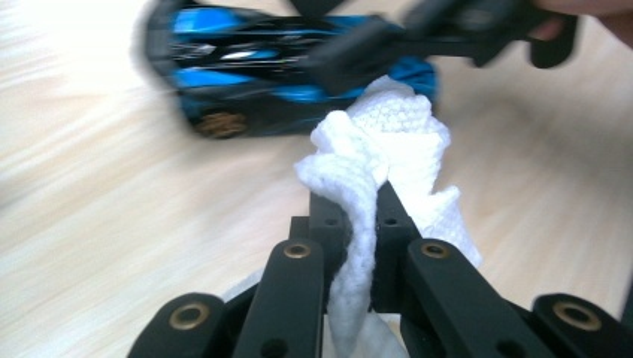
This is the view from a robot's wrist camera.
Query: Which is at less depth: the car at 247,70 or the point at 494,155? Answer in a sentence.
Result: Depth-wise, of the car at 247,70 and the point at 494,155, the nearer is the car at 247,70.
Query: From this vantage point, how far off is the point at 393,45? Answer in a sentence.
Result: The point at 393,45 has a depth from the camera of 122 millimetres.
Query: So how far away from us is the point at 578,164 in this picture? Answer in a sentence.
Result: The point at 578,164 appears at a camera distance of 193 millimetres.
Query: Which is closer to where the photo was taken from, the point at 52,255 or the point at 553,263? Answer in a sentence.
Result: Measured from the camera, the closer of the point at 52,255 and the point at 553,263 is the point at 52,255.
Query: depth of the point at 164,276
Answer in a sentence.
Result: From where the picture was taken, the point at 164,276 is about 120 millimetres away.
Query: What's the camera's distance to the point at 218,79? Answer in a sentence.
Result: The range from the camera to the point at 218,79 is 136 millimetres.
